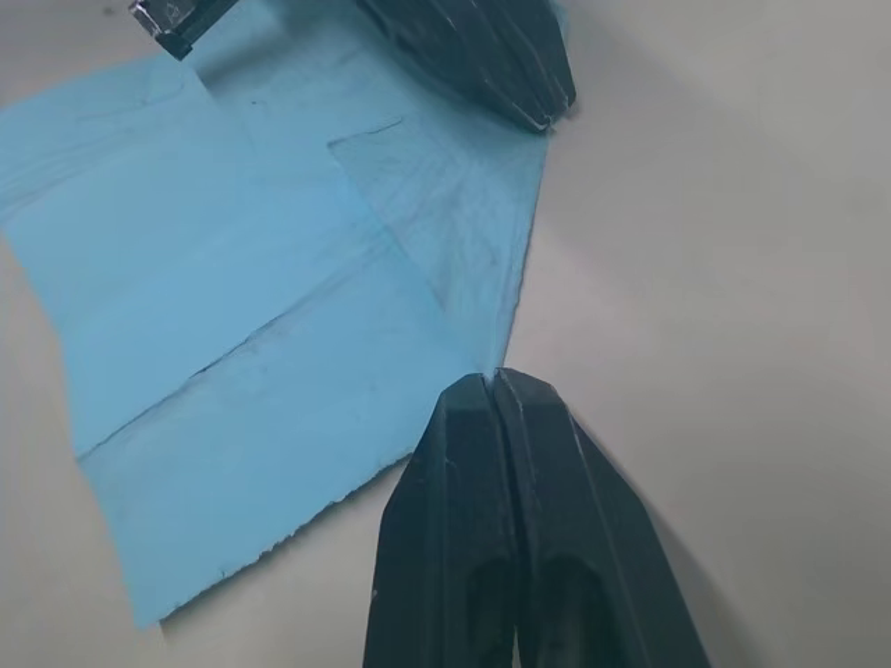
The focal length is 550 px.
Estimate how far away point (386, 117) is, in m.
0.132
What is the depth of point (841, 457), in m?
0.087
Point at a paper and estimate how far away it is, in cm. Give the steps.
Location: (267, 235)
Edge pixels: (67, 371), (545, 150)
Apparent size = √((545 − 67)² + (371 − 150)²) = 527 px
Physical size ≈ 11.5 cm
Depth = focal length × physical size / apparent size = 550 × 11.5 / 527 = 12.0 cm
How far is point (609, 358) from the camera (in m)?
0.102
